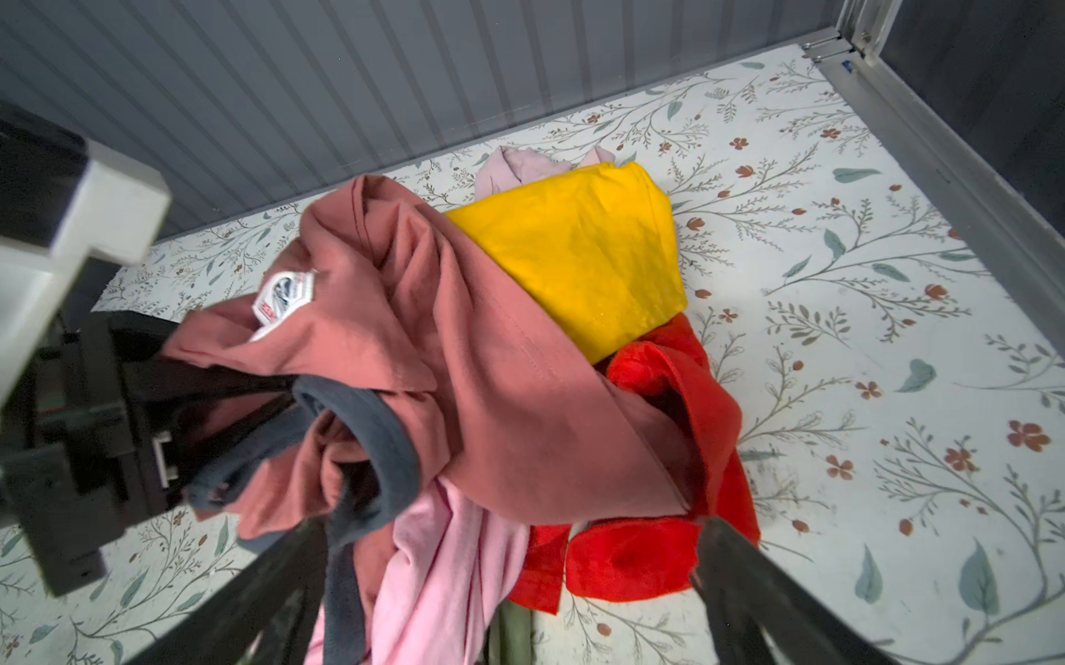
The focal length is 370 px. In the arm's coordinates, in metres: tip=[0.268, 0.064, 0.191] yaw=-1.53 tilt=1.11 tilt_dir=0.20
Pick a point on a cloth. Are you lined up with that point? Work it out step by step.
Cloth: at (627, 559)
Spot straight below the gripper: (592, 575)
Error right in the picture ≈ 0.021 m
Error up in the picture ≈ 0.007 m
Picture right, in the arm's axes = (cos(yaw), sin(yaw)) = (cos(-1.53), sin(-1.53)) = (0.041, -0.999)
Picture up, in the arm's axes = (-sin(yaw), cos(yaw)) = (0.999, 0.041)
Move = error right · picture right + error up · picture up = 0.021 · (0.041, -0.999) + 0.007 · (0.999, 0.041) = (0.008, -0.021) m
New position = tip + move = (0.268, 0.064) + (0.008, -0.021) = (0.276, 0.043) m
Length of the move = √(0.008² + (-0.021)²) = 0.022 m
Lined up (within 0.02 m)? 0.022 ≥ 0.02, so no
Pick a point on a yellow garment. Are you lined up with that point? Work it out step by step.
Yellow garment: at (578, 234)
Spot straight below the gripper: (592, 575)
Error right in the picture ≈ 0.026 m (measured parallel to the ground, though from here the point appears left of the landing spot)
Error up in the picture ≈ 0.161 m
Picture right, in the arm's axes = (cos(yaw), sin(yaw)) = (cos(-1.53), sin(-1.53)) = (0.041, -0.999)
Picture up, in the arm's axes = (-sin(yaw), cos(yaw)) = (0.999, 0.041)
Move = error right · picture right + error up · picture up = 0.026 · (0.041, -0.999) + 0.161 · (0.999, 0.041) = (0.162, -0.019) m
New position = tip + move = (0.268, 0.064) + (0.162, -0.019) = (0.430, 0.045) m
Length of the move = √(0.162² + (-0.019)²) = 0.163 m
Lined up (within 0.02 m)? 0.163 ≥ 0.02, so no
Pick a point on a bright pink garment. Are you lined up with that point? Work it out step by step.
Bright pink garment: at (512, 167)
Spot straight below the gripper: (592, 575)
Error right in the picture ≈ -0.044 m
Error up in the picture ≈ 0.395 m
Picture right, in the arm's axes = (cos(yaw), sin(yaw)) = (cos(-1.53), sin(-1.53)) = (0.041, -0.999)
Picture up, in the arm's axes = (-sin(yaw), cos(yaw)) = (0.999, 0.041)
Move = error right · picture right + error up · picture up = -0.044 · (0.041, -0.999) + 0.395 · (0.999, 0.041) = (0.393, 0.060) m
New position = tip + move = (0.268, 0.064) + (0.393, 0.060) = (0.661, 0.124) m
Length of the move = √(0.393² + 0.060²) = 0.398 m
Lined up (within 0.02 m)? 0.398 ≥ 0.02, so no
